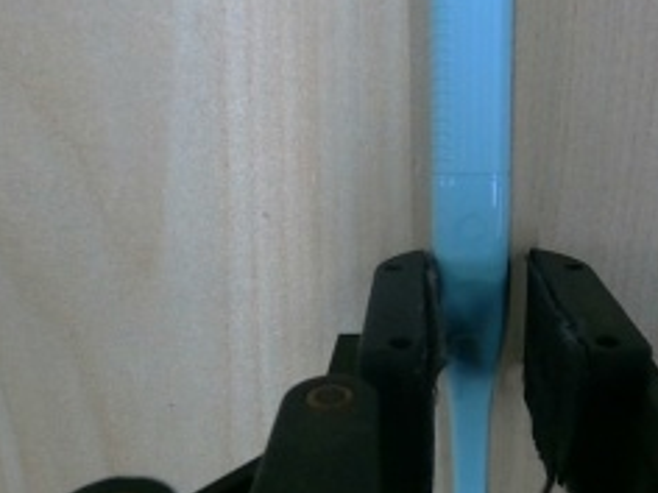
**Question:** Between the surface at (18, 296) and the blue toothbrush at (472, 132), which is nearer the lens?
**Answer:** The blue toothbrush at (472, 132).

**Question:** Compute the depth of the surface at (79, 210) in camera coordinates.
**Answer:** 113 millimeters.

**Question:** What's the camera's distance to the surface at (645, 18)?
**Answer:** 91 millimeters.

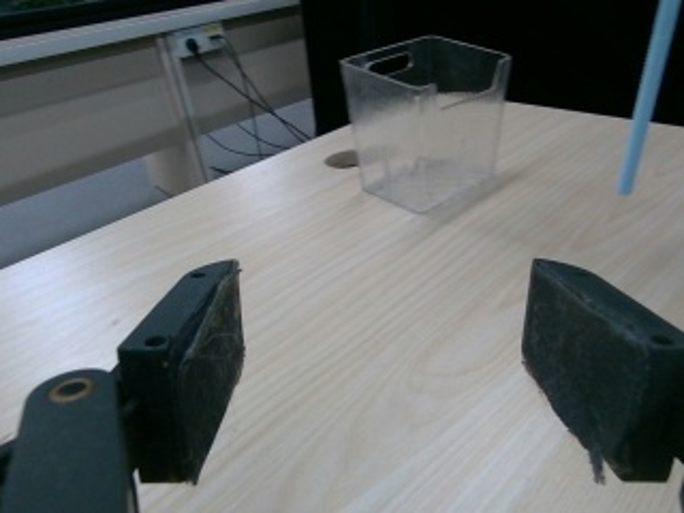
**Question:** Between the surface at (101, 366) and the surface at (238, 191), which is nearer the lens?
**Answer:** The surface at (101, 366).

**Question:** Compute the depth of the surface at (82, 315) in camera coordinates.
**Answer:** 321 millimeters.

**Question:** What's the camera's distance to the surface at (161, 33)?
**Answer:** 1408 millimeters.

